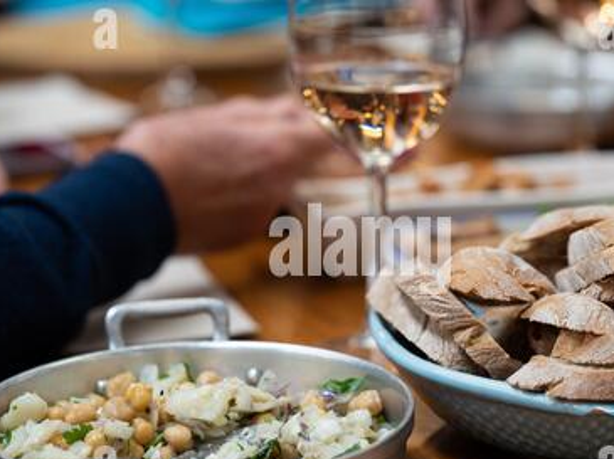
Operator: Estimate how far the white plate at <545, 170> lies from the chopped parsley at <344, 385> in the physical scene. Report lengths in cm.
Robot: 50
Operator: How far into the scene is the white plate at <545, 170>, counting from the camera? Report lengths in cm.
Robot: 144
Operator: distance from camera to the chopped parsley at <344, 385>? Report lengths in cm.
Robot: 98
